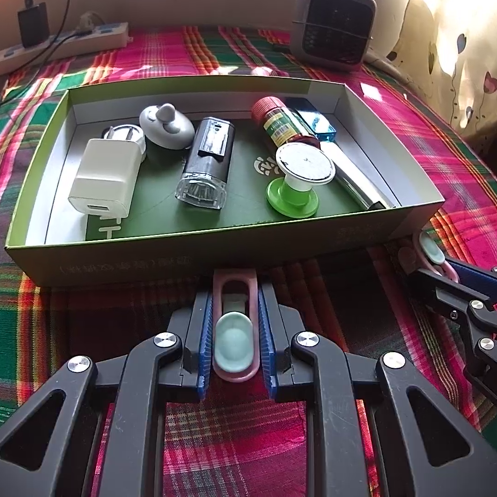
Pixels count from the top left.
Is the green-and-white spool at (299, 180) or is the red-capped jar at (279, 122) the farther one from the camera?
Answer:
The red-capped jar.
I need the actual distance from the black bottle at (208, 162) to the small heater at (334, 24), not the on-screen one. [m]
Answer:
0.317 m.
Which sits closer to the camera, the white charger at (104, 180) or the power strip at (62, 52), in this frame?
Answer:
The white charger.
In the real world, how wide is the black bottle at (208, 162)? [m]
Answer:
0.023 m.
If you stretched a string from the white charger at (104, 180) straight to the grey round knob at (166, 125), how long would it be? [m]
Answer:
0.064 m.
